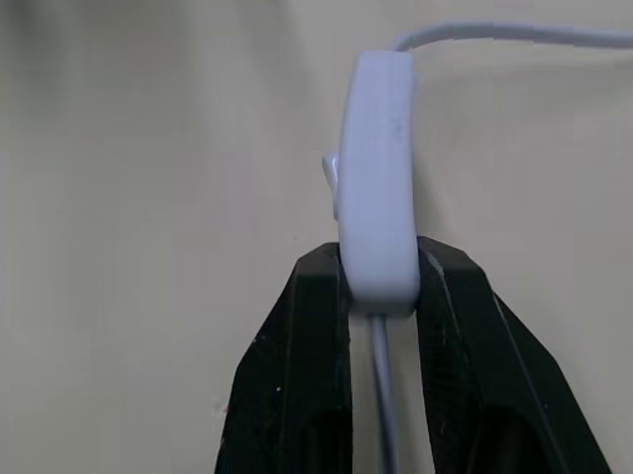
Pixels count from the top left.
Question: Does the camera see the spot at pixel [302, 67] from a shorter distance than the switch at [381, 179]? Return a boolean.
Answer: false

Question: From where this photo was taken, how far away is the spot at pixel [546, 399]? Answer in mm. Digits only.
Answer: 62

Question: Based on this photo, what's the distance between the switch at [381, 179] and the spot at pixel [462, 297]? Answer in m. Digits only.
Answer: 0.026

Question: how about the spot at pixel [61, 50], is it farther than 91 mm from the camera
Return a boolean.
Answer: true

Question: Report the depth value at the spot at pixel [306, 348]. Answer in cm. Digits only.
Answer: 6.7

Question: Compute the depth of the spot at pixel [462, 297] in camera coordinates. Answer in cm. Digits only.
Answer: 7.1

